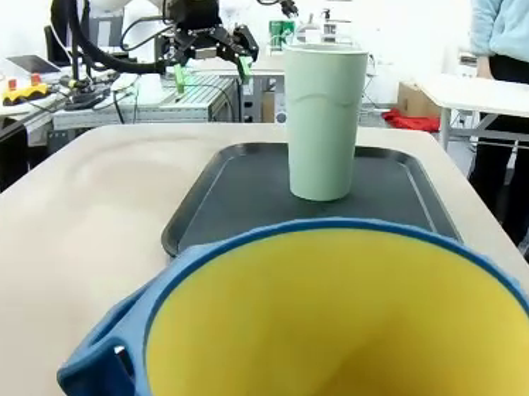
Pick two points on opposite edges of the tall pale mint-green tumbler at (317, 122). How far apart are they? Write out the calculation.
Real span ≈ 7.1 cm
Endpoints: (287, 122), (357, 122)
Apparent span = 357 - 287 = 70 px
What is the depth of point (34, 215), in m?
0.494
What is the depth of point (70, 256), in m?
0.418
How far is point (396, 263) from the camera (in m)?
0.120
